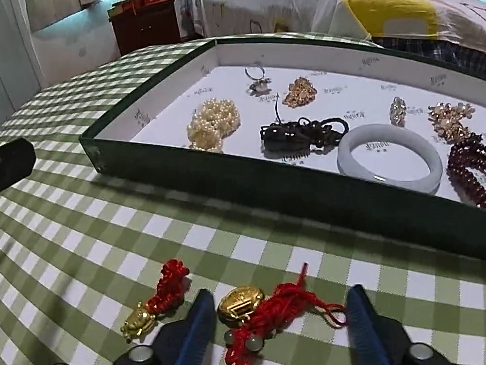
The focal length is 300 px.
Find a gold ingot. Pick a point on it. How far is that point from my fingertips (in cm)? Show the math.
Where the fingertips would meet: at (281, 303), depth: about 12.9 cm
Gold ingot: at (238, 305), depth: about 12.3 cm
Ahead = object depth - fingertip depth = 12.3 - 12.9 = -0.6 cm
Right of the fingertips: about -1.8 cm
Down from the fingertips: about -0.1 cm
Total distance = sqrt(ahead^2 + right^2 + down^2) = sqrt((-0.6)^2 + (-1.8)^2 + (-0.1)^2) = 1.9 cm
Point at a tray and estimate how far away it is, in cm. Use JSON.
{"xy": [130, 150], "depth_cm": 16.1}
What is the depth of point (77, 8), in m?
1.364
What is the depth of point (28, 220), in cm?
17.6
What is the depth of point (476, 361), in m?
0.101
